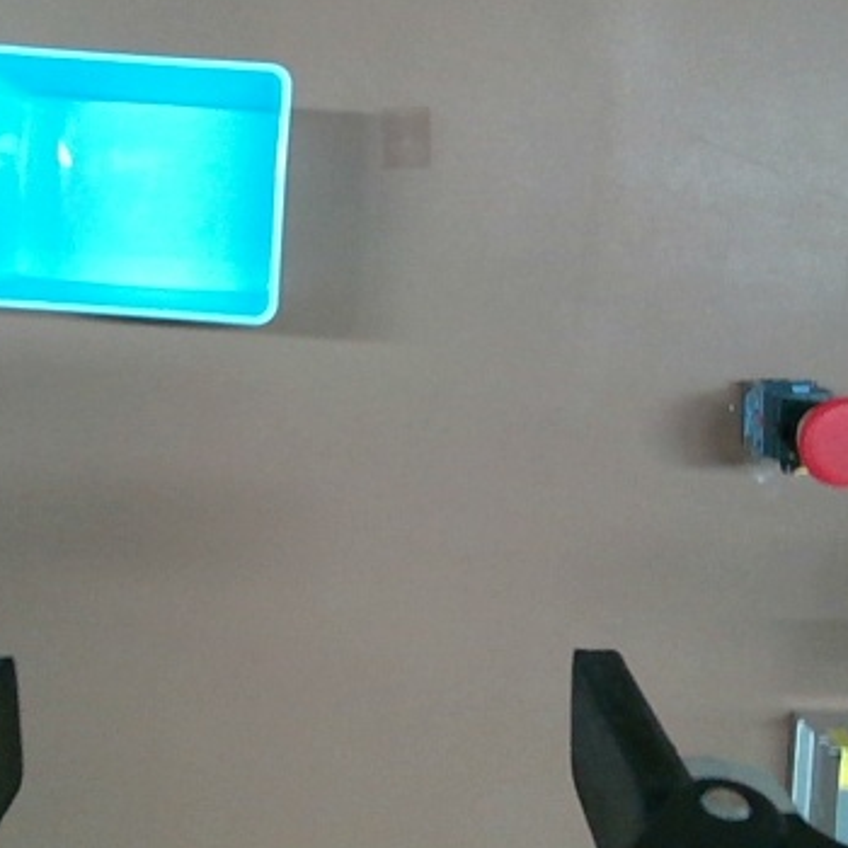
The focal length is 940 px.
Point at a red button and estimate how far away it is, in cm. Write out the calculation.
Pixel: (844, 432)
Edge pixels: (844, 398), (844, 485)
Apparent span = 485 - 398 = 87 px
True span ≈ 3.8 cm
Depth = focal length * true span / apparent span = 940 * 3.8 / 87 = 41.1 cm
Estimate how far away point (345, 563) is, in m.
0.483
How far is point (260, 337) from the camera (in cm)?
47.3
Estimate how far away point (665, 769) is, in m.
0.115
